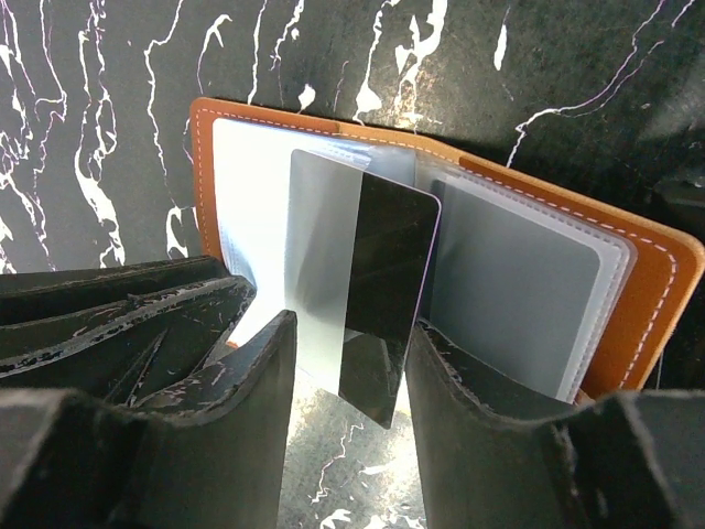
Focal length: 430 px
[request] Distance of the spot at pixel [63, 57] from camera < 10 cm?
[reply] No.
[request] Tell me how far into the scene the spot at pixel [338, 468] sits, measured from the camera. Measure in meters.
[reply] 0.202 m.
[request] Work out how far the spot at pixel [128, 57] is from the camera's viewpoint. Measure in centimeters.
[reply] 16.0 cm.
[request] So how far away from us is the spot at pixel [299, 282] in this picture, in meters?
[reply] 0.152 m.
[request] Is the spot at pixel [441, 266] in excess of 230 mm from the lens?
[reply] No.
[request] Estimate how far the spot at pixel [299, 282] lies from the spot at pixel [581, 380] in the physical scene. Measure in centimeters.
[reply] 9.2 cm.
